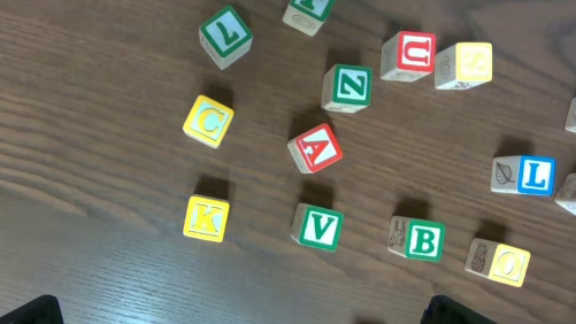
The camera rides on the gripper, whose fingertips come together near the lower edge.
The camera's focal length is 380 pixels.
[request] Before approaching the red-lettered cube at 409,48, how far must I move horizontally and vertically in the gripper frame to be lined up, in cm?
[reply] 13.1 cm right, then 4.2 cm up
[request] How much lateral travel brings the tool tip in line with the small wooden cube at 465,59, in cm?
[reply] 17.6 cm right
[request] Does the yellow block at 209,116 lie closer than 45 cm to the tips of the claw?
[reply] yes
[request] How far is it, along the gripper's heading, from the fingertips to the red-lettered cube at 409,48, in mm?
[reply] 233 mm
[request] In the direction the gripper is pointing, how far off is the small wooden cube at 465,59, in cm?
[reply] 23.3 cm
